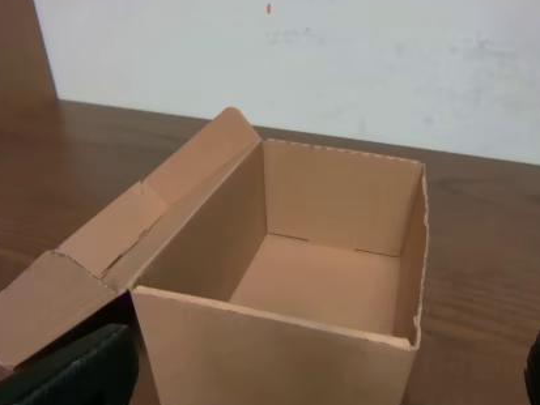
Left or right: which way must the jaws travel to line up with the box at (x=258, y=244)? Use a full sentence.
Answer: Relative to my fingers, the box at (x=258, y=244) is on my left.
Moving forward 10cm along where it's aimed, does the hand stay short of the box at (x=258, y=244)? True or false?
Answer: True
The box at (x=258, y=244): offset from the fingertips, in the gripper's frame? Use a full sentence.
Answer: In the gripper frame, the offset from the fingertips to the box at (x=258, y=244) is 6.6cm to the left, 13.8cm down and 26.6cm forward.
